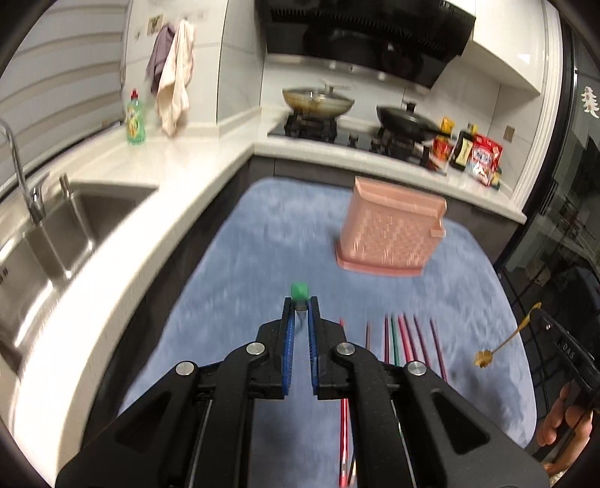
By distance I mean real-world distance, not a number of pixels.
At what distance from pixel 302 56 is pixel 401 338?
1.247 metres

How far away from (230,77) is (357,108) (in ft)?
2.404

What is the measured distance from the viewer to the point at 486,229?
32.76 inches

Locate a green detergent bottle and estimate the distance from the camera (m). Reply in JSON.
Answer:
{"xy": [135, 119], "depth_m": 0.620}

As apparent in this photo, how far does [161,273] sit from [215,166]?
1.052 feet

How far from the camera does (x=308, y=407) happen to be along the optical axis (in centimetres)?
22.3

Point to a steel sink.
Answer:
(48, 240)

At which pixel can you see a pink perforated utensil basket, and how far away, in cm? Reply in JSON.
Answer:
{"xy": [390, 233], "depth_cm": 35.7}

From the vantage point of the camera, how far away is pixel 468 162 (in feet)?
3.019

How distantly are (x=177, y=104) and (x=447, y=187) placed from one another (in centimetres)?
102.1

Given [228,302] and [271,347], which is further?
[228,302]

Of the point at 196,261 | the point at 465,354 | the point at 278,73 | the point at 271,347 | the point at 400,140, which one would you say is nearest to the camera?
the point at 271,347

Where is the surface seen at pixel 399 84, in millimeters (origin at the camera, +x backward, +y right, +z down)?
(-965, 548, -881)

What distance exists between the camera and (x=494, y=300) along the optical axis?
0.387m

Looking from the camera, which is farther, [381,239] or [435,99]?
[435,99]

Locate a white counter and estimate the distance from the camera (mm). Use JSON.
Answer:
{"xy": [168, 210], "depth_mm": 372}

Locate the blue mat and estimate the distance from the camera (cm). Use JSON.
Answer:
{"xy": [262, 244], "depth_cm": 42.5}

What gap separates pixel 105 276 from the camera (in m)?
0.238

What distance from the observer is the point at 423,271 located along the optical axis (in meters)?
0.432

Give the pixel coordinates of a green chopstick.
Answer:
(300, 290)

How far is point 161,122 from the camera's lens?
2.214 feet

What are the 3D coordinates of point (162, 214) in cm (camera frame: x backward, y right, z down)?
(-36.1, -25.0, -5.3)

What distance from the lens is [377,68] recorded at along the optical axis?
0.876 m
